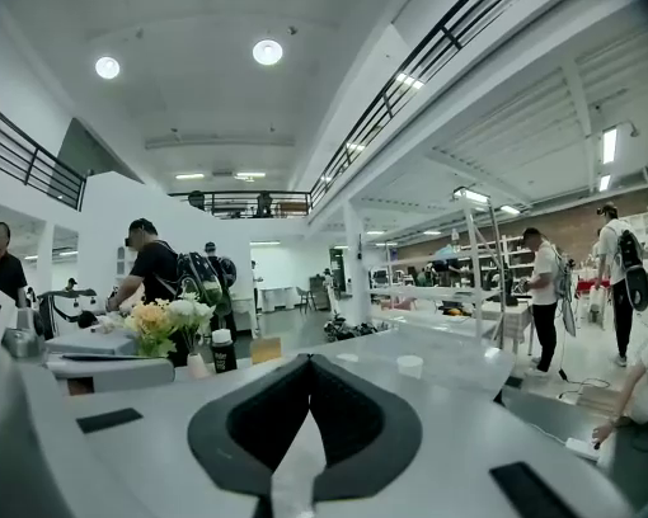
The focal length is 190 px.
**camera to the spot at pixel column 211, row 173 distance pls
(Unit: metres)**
Its depth is about 6.34 meters.

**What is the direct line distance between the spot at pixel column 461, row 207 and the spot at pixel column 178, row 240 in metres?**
~4.18 meters

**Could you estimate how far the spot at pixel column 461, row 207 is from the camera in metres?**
Around 1.57 meters.

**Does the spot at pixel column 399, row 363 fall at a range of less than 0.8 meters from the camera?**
yes

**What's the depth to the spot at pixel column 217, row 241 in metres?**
Close to 3.37 meters.

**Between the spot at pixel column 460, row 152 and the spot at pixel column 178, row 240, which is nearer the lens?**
the spot at pixel column 460, row 152

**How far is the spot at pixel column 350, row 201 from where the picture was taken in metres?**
Around 3.49 meters.

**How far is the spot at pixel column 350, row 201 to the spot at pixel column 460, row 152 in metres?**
Around 2.00 meters.

